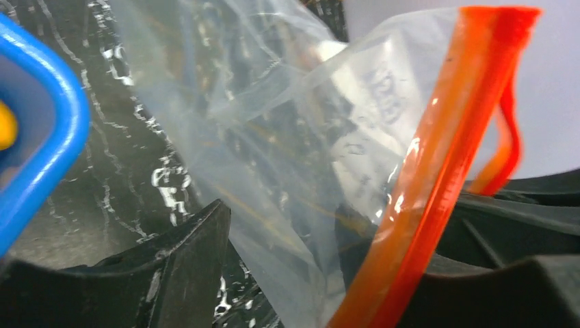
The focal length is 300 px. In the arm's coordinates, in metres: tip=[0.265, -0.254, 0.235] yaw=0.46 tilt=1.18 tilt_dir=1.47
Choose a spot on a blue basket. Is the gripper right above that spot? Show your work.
Blue basket: at (41, 89)
Where the gripper would land: (105, 188)
Error right in the picture ≈ -0.074 m
Error up in the picture ≈ 0.061 m
Picture right, in the arm's axes = (cos(yaw), sin(yaw)) = (cos(0.46), sin(0.46)) = (0.896, 0.444)
Picture up, in the arm's axes = (-sin(yaw), cos(yaw)) = (-0.444, 0.896)
Move = error right × picture right + error up × picture up = -0.074 × (0.896, 0.444) + 0.061 × (-0.444, 0.896) = (-0.093, 0.022) m
Goal = tip + move = (0.265, -0.254) + (-0.093, 0.022) = (0.172, -0.232) m
Length of the move = √((-0.093)² + 0.022²) = 0.096 m
Lined up (within 0.02 m)? 0.096 ≥ 0.02, so no
